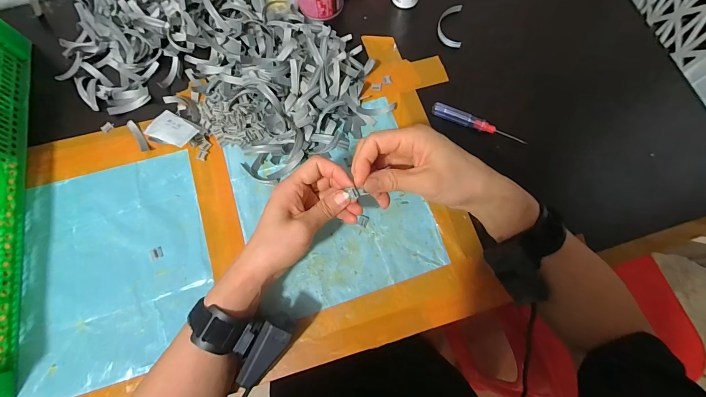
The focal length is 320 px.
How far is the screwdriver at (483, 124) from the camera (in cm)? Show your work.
Edges: (432, 107), (527, 143)
Real size parallel to the image plane ≈ 13.0 cm
Size in the image = √((527 - 432)² + (143 - 107)²) = 102 px
Depth = focal length × real size / size in the image = 320 × 13.0 / 102 = 40.8 cm
